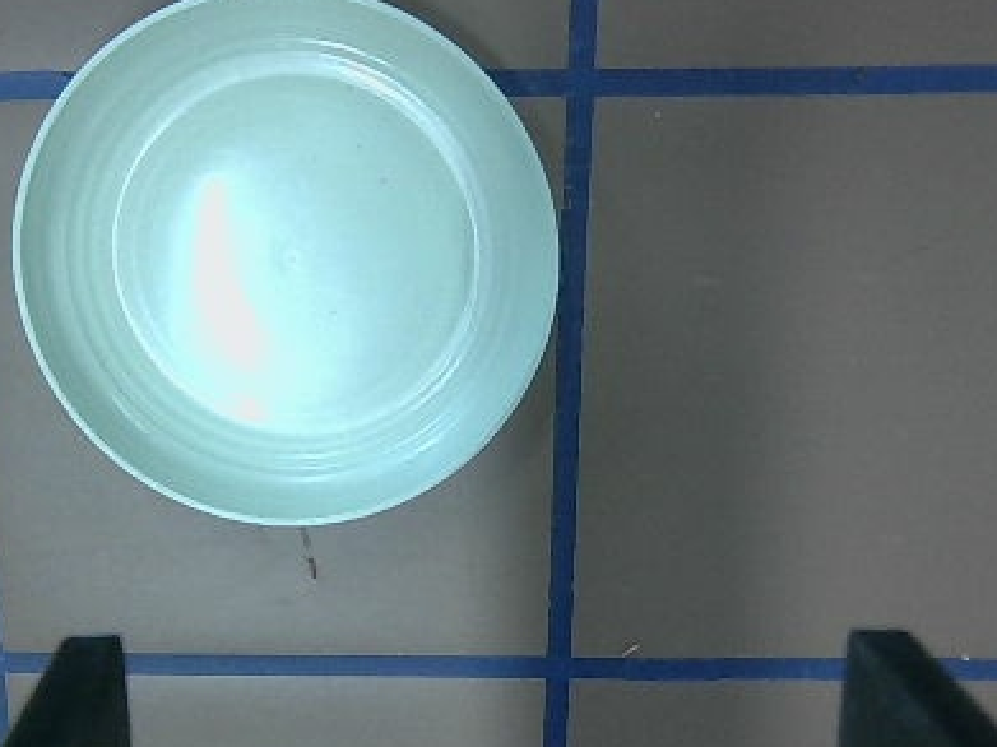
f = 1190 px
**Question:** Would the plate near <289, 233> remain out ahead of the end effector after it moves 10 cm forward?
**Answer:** yes

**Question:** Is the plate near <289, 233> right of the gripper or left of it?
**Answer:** left

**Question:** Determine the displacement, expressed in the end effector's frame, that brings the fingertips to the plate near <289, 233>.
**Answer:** left 5.9 cm / up 2.9 cm / forward 29.9 cm

